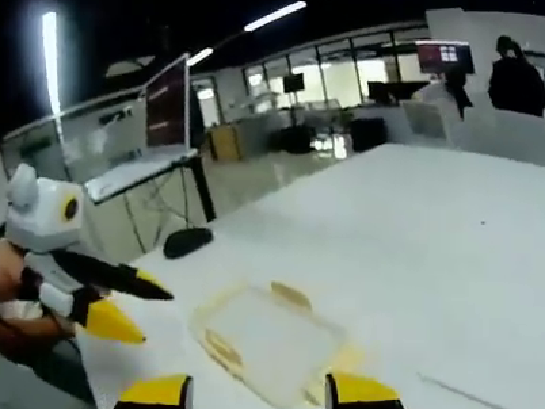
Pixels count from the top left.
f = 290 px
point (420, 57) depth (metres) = 2.55
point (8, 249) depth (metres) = 0.18
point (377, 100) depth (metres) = 4.46
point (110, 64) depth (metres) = 3.99
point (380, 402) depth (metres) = 0.07
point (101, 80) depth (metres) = 4.28
